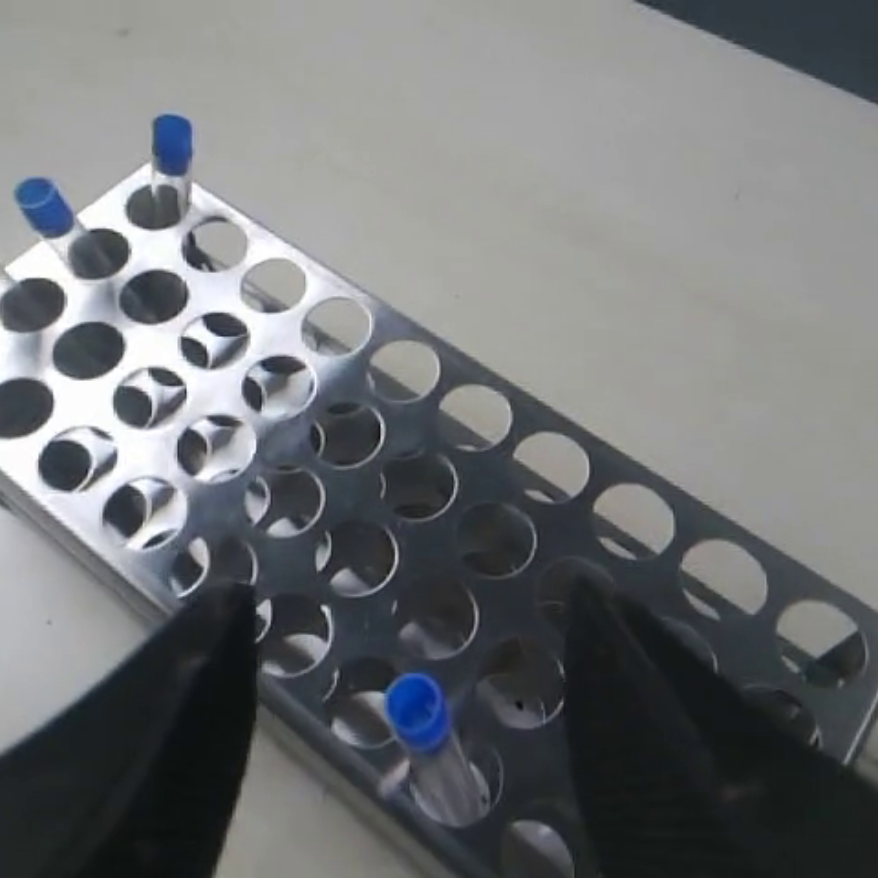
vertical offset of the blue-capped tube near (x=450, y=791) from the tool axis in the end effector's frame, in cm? 7.5 cm down
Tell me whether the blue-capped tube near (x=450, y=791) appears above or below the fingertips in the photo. below
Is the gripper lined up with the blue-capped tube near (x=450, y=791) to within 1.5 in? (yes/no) no
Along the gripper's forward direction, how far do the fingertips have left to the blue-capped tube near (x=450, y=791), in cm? 5.2 cm
